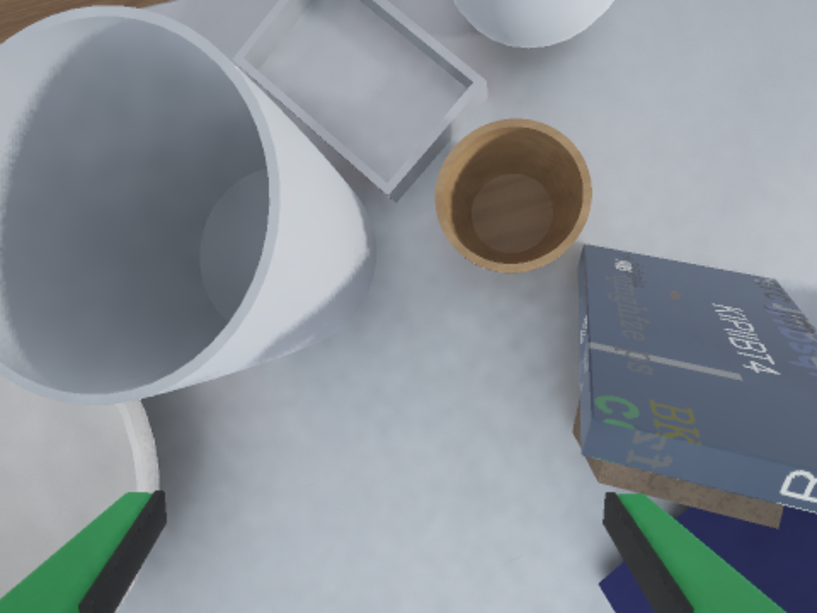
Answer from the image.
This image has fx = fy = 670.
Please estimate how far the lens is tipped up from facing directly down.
~9 deg
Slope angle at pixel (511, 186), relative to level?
~0 deg
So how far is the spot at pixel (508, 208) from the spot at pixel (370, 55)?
~9 centimetres
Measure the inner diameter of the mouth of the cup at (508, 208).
~5 centimetres
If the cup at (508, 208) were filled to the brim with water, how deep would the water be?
~4 centimetres
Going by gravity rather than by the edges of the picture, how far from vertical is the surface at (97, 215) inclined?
~3 deg
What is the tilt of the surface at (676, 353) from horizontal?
~67 deg
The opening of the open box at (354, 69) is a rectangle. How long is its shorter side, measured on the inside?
~5 centimetres
